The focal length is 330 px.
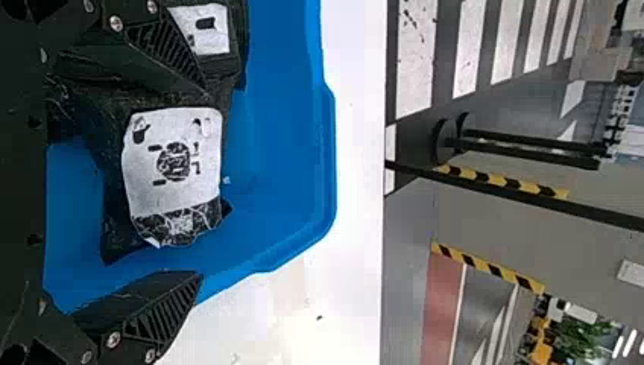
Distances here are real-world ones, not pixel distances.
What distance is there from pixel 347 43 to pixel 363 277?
0.32 metres

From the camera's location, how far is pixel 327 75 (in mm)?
335

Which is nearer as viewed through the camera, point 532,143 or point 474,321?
point 532,143

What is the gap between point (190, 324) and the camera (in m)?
0.29

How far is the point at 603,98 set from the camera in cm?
763.5

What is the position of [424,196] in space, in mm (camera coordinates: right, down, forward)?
(725, 111, 2334)

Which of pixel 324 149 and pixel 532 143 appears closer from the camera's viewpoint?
pixel 324 149

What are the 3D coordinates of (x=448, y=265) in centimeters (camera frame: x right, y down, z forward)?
(117.0, 77.9, 303.3)

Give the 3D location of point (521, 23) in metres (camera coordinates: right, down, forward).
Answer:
(1.809, -1.433, 2.955)

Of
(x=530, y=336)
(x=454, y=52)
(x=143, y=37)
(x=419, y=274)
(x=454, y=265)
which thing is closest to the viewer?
(x=143, y=37)

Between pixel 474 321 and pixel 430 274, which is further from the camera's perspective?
pixel 474 321

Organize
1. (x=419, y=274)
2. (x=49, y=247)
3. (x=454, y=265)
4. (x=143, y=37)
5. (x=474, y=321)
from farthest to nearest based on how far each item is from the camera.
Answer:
(x=474, y=321) > (x=454, y=265) > (x=419, y=274) > (x=49, y=247) > (x=143, y=37)

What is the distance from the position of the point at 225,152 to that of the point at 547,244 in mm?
2299

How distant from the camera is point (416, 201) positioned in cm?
226.4

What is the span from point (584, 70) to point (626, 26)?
2.06m

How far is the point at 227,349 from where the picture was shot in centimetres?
32.9

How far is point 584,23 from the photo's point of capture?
16.133 feet

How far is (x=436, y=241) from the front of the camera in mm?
2544

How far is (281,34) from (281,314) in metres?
0.29

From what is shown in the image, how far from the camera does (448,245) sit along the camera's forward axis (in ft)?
8.13

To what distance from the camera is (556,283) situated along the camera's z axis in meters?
2.02

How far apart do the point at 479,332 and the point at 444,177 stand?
158.65 inches

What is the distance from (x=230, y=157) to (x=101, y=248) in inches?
4.47
